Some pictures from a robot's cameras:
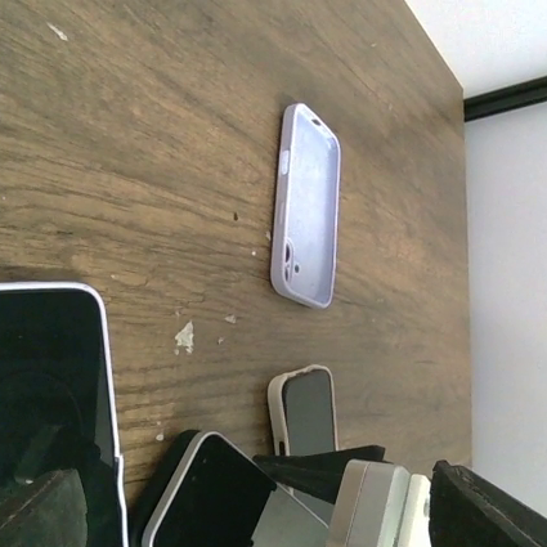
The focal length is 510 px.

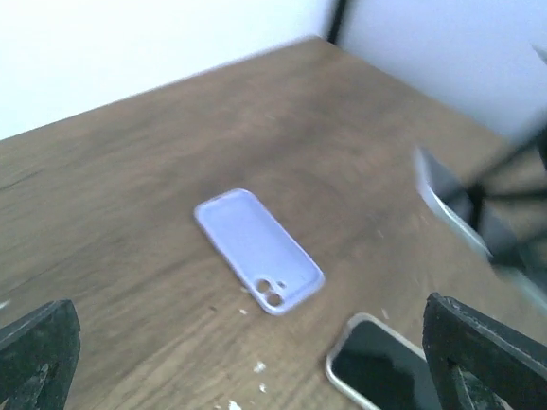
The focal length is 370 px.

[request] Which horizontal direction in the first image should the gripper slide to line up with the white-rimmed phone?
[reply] left
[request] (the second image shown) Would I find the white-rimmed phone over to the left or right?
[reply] right
